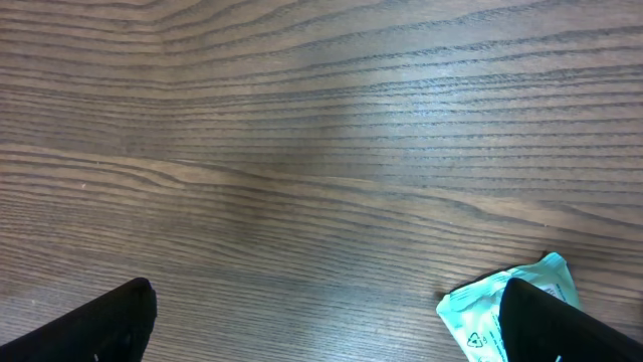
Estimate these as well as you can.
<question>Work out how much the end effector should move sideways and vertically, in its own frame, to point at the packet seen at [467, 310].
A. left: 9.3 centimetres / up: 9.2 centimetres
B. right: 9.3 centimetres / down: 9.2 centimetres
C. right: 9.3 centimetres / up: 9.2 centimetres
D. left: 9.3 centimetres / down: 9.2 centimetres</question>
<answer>B. right: 9.3 centimetres / down: 9.2 centimetres</answer>
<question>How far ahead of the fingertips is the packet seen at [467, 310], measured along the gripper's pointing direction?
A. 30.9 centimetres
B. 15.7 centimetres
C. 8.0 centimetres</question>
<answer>C. 8.0 centimetres</answer>
